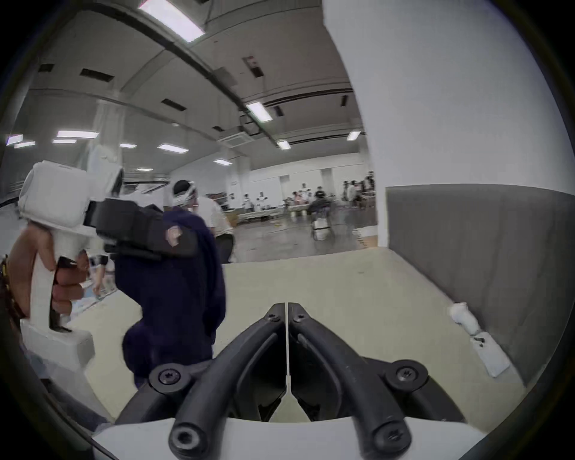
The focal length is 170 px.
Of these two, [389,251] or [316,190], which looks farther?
[316,190]

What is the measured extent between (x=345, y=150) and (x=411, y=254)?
27.188 feet

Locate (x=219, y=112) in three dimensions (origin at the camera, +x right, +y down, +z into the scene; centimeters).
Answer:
(-284.9, -490.8, 562.3)

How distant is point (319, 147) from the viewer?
765.8 cm

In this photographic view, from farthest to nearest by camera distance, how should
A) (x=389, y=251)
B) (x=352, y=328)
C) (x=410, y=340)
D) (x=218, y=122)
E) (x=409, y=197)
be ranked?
1. (x=218, y=122)
2. (x=389, y=251)
3. (x=409, y=197)
4. (x=352, y=328)
5. (x=410, y=340)

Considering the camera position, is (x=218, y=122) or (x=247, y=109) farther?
(x=218, y=122)

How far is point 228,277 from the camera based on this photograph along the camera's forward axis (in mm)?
956

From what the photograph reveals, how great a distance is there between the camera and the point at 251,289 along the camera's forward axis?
2.540 ft

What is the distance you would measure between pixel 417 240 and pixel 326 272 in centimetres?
46.8

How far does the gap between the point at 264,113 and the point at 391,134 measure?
4.35m

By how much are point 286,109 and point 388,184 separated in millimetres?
7740

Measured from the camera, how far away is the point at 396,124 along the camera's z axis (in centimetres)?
74.3

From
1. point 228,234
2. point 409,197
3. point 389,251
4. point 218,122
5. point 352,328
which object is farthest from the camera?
point 218,122

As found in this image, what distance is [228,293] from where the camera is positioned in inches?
29.49

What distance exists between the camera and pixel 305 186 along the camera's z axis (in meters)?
7.86

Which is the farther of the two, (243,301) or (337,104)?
(337,104)

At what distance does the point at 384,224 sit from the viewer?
1289 mm

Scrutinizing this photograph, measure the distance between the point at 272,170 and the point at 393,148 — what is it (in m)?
7.58

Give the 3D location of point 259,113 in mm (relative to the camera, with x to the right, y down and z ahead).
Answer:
(-781, -3247, 3989)

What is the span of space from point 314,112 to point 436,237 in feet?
28.90

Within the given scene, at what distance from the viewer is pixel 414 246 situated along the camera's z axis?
2.138 feet

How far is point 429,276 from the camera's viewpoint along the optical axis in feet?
1.73

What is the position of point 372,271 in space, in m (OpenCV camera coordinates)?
(0.405, 0.195, 0.734)
